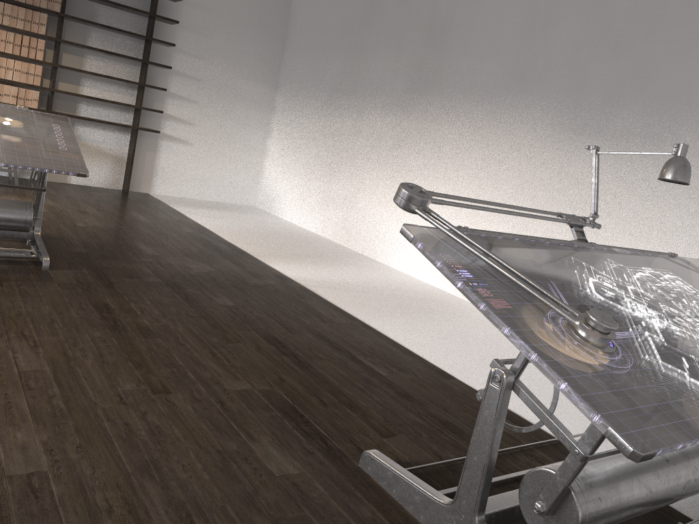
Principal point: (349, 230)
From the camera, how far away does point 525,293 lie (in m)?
1.75

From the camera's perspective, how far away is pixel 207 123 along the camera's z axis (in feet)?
26.4

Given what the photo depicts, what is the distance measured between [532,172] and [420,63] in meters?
1.87

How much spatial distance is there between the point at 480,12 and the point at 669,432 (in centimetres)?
481

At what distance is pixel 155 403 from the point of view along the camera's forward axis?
7.64 feet

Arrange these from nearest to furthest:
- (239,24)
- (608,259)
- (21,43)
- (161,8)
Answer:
1. (608,259)
2. (21,43)
3. (161,8)
4. (239,24)

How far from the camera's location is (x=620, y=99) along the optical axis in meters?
4.32

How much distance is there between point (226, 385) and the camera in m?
2.62

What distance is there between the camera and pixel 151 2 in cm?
728

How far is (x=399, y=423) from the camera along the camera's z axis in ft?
8.51

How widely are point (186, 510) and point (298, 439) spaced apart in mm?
601

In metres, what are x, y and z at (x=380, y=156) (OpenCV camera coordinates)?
(0.33, -0.79, 6.47)

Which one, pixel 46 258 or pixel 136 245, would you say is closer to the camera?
pixel 46 258

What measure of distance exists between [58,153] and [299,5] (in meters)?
5.17

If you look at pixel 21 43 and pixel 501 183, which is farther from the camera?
pixel 21 43

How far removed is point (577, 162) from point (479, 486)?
336 cm

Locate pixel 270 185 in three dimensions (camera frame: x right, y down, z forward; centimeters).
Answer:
(-109, -63, 839)

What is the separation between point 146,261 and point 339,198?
3017 mm

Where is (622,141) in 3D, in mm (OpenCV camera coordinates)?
(1933, -629, 4275)

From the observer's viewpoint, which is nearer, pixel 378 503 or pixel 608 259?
pixel 378 503

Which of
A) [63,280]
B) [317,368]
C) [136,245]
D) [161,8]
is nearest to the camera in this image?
[317,368]

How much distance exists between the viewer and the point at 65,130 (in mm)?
4145

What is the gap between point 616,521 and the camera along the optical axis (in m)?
1.71
